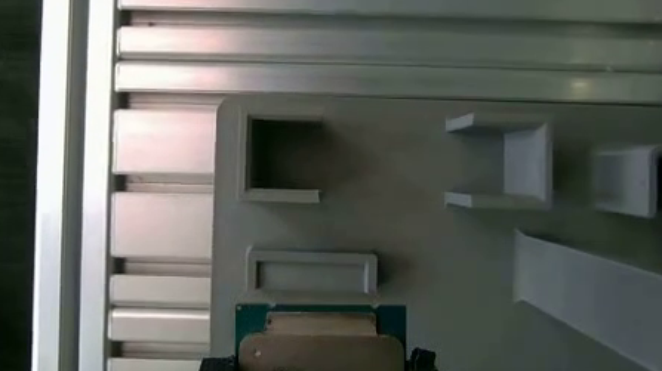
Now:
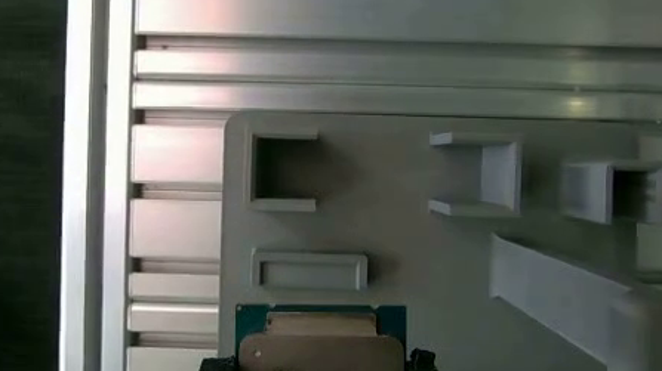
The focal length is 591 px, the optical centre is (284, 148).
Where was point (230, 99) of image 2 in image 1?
[223, 81]
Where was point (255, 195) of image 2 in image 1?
[250, 185]
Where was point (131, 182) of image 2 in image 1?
[112, 174]
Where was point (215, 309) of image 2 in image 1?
[204, 315]
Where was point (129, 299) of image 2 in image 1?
[110, 304]
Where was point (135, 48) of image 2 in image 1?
[118, 25]
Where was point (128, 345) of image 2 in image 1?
[108, 355]
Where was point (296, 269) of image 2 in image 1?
[297, 270]
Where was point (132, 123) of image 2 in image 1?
[114, 108]
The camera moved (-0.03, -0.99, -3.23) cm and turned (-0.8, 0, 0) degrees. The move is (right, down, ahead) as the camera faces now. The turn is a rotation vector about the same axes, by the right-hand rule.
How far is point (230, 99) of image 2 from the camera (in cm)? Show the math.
Match in image 1: (223, 81)
Lens distortion: small
With the camera's turn undone = (223, 81) rotated by (0.8, 0, 0) degrees = (223, 73)
Disparity in y = 73 - 99 = -26 px
Pixels from centre = 73 - 148 = -75 px
Depth = (focal length × move down - pixels from centre × move ahead) / disparity = (591 × (-0.99) - (-75) × (-3.23)) / (-26) = (-585.09 - 242.25) / (-26) = -827.34 / (-26) = 31.8 cm
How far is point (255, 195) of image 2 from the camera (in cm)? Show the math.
Match in image 1: (250, 185)
Lens distortion: small
With the camera's turn undone = (250, 185) rotated by (0.8, 0, 0) degrees = (250, 177)
Disparity in y = 177 - 195 = -18 px
Pixels from centre = 177 - 148 = 29 px
Depth = (focal length × move down - pixels from centre × move ahead) / disparity = (591 × (-0.99) - 29 × (-3.23)) / (-18) = (-585.09 - (-93.67)) / (-18) = -491.42 / (-18) = 27.3 cm
